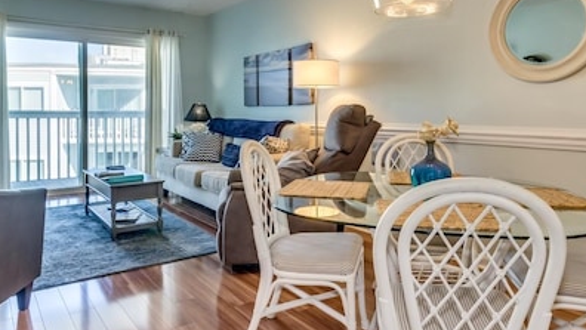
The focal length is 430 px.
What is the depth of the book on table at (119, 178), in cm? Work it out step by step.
Opposite edges: (100, 179), (144, 177)
Actual span ≈ 36.3 cm
Apparent span = sqrt((144 - 100)^2 + (179 - 177)^2) = 44 px
Distance from the camera = focal length * actual span / apparent span = 430 * 36.3 / 44 = 354.7 cm
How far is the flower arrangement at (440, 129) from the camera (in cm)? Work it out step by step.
Opposite edges: (418, 134), (459, 125)
Actual span ≈ 18.8 cm
Apparent span = sqrt((459 - 418)^2 + (134 - 125)^2) = 42 px
Distance from the camera = focal length * actual span / apparent span = 430 * 18.8 / 42 = 192.5 cm
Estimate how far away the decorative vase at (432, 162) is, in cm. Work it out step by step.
Opposite edges: (410, 179), (450, 168)
Actual span ≈ 18.2 cm
Apparent span = sqrt((450 - 410)^2 + (179 - 168)^2) = 41 px
Distance from the camera = focal length * actual span / apparent span = 430 * 18.2 / 41 = 190.9 cm
